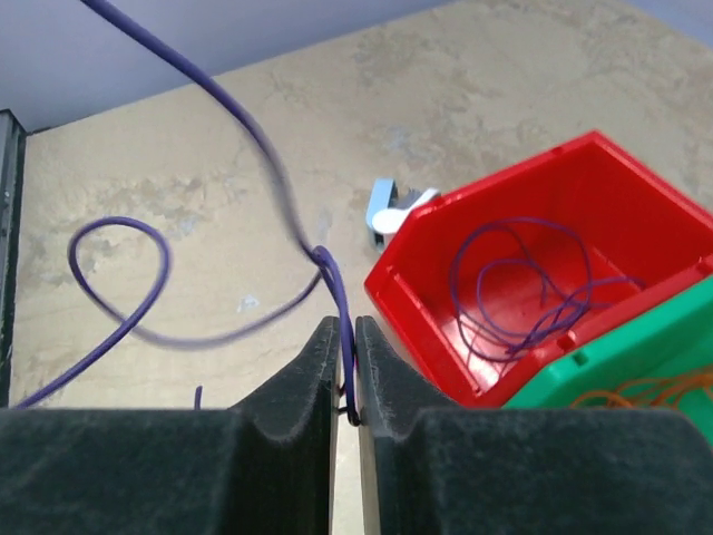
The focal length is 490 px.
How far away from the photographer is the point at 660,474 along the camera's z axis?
31 mm

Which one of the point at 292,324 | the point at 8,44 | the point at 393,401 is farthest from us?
the point at 8,44

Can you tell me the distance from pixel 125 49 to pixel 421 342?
510 mm

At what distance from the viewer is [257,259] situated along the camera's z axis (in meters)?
0.390

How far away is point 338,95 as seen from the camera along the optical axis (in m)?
0.518

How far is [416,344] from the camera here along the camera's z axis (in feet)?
0.950

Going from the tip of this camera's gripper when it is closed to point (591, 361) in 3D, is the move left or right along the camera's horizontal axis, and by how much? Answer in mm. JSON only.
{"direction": "right", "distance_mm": 111}

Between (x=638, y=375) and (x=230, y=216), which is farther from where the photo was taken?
(x=230, y=216)

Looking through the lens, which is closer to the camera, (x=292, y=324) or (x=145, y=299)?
(x=292, y=324)

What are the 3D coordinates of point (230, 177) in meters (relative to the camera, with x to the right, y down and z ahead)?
(-0.119, -0.084, 0.456)

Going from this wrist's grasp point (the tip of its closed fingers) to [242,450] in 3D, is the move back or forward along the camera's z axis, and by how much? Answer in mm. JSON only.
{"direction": "back", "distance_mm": 113}

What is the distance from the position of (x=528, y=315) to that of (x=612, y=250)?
0.077m

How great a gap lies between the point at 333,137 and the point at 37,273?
29.1 centimetres

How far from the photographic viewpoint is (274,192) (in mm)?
435

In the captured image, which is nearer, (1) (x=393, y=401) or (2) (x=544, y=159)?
(1) (x=393, y=401)

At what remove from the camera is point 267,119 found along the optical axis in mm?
505

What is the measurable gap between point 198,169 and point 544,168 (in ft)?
1.035

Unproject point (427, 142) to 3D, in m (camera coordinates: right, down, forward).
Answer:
(0.066, -0.117, 0.454)

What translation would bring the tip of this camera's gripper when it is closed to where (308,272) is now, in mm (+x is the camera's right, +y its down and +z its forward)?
(-35, -14, 226)

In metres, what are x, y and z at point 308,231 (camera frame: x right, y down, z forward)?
(-0.040, -0.030, 0.402)

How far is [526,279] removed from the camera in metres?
0.347

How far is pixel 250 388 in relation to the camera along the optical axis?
0.321 m

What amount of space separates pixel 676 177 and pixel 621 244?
118 mm

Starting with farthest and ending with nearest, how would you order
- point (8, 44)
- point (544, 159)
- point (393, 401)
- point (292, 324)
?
point (8, 44) → point (292, 324) → point (544, 159) → point (393, 401)

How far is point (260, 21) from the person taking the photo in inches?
23.38

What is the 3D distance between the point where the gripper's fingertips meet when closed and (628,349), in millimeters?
154

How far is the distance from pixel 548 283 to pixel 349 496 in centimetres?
19.7
